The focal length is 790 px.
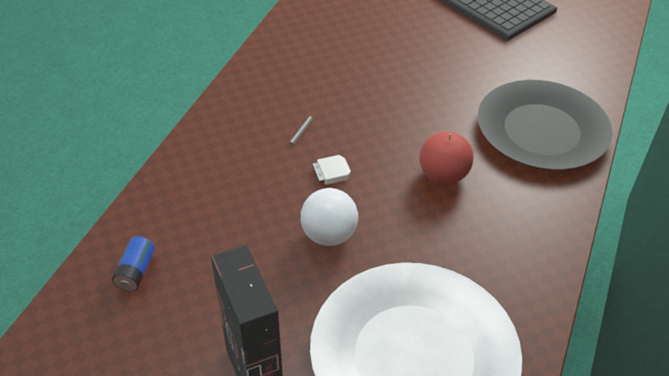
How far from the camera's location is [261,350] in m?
0.771

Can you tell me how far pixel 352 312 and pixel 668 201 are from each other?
33.16 inches

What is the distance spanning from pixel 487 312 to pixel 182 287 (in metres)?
0.371

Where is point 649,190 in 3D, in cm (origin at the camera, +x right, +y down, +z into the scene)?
(73.0, 0.6, 181.8)

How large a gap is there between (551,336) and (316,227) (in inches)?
12.13

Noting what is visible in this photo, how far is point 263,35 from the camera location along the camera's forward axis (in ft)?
4.345

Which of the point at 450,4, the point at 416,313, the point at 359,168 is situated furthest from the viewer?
the point at 450,4

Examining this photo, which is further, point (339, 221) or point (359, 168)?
point (359, 168)

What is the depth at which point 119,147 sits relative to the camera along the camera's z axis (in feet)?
7.804

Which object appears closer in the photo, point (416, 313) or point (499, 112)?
point (416, 313)

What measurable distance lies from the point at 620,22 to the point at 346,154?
584 mm

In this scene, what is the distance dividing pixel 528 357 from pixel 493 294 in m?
0.093

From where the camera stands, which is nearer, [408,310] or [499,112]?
[408,310]

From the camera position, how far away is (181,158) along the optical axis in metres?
1.121

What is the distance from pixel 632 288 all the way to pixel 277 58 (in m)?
0.882

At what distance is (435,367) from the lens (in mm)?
891

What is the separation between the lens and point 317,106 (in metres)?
1.202

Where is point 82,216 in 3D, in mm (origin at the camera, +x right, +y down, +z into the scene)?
(-701, 80, 2188)

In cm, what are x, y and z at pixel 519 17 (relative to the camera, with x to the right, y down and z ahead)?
(31.5, -29.1, 133.9)

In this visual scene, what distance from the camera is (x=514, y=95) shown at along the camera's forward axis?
3.960 feet

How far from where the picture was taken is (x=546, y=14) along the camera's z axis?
4.446 ft

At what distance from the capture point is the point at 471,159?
1.060 m

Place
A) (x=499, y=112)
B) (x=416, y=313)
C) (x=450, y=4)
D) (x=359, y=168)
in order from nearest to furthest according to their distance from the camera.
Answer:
(x=416, y=313)
(x=359, y=168)
(x=499, y=112)
(x=450, y=4)
